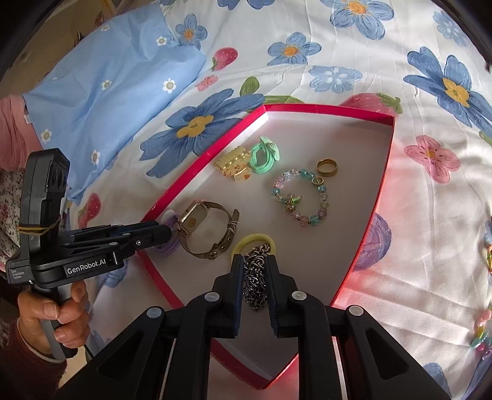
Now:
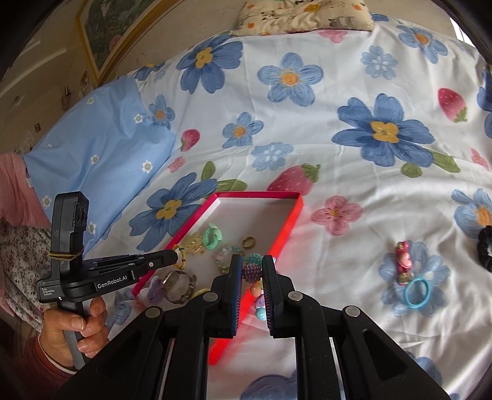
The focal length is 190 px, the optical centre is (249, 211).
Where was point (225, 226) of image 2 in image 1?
[283, 143]
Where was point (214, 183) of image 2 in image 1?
[259, 98]
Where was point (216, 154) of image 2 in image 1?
[260, 69]
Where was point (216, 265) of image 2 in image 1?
[273, 197]
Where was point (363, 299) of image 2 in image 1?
[474, 274]
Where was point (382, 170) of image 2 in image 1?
[465, 128]
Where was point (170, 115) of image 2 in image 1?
[201, 34]
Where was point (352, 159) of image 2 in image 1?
[432, 105]
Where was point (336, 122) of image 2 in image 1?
[406, 64]
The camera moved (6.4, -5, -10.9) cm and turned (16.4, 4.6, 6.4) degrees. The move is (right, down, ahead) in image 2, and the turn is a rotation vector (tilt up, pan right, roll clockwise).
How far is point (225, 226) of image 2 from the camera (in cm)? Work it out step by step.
Same point in image 1: (283, 143)
Lens distortion: small
With the camera's turn undone = (283, 143) rotated by (-16.4, -4.6, -6.4) degrees = (262, 198)
Shift in x = 262 − 225 = 37 px
Pixels from centre = 262 − 249 = 13 px
Depth = (focal length × move right − pixels from centre × move ahead) ÷ shift = (190 × 6.4 − 13 × (-10.9)) ÷ 37 = (1216 − (-141.7)) ÷ 37 = 1357.7 ÷ 37 = 36.7 cm
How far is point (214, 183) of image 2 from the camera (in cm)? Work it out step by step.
Same point in image 1: (259, 98)
Lens distortion: too large to triangulate
Depth ≈ 48.7 cm
